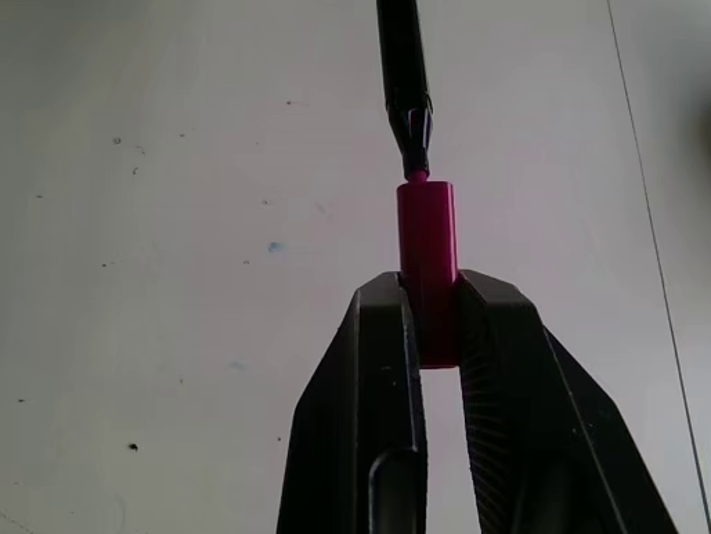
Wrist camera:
Find the difference in distance from the camera, the spot at (314, 208) versus the spot at (464, 350). Use centimetres. Use a full sentence. Answer: Relative to the camera, the spot at (314, 208) is deeper than the spot at (464, 350) by 10.3 cm.
Find the difference in distance from the camera, the spot at (144, 303) versus the spot at (598, 411). Use centimetres. Use a full sentence. Answer: Relative to the camera, the spot at (144, 303) is deeper than the spot at (598, 411) by 9.0 cm.
Find the difference in distance from the camera, the small red-pink plastic cap @ (426, 266) versus the spot at (634, 469). Use centimetres. Use a full sentence. Answer: Relative to the camera, the small red-pink plastic cap @ (426, 266) is deeper than the spot at (634, 469) by 3.5 cm.
What's the camera's distance to the spot at (157, 372) in centimetres? Tell me briefly. Answer: The spot at (157, 372) is at a depth of 15.2 cm.
What's the range from the camera to the spot at (22, 498) in centimetres? Use a full sentence. Answer: As far as I can tell, the spot at (22, 498) is 12.9 cm from the camera.
Based on this photo, what's the distance between the spot at (314, 208) and the small red-pink plastic cap @ (426, 266) in centimetres? Use a full sentence. Answer: A straight line from the spot at (314, 208) to the small red-pink plastic cap @ (426, 266) would be 10.2 cm long.
Distance from the spot at (598, 411) to the spot at (634, 469) in centimetres? Use a full sentence. Answer: The distance from the spot at (634, 469) to the spot at (598, 411) is 0.7 cm.
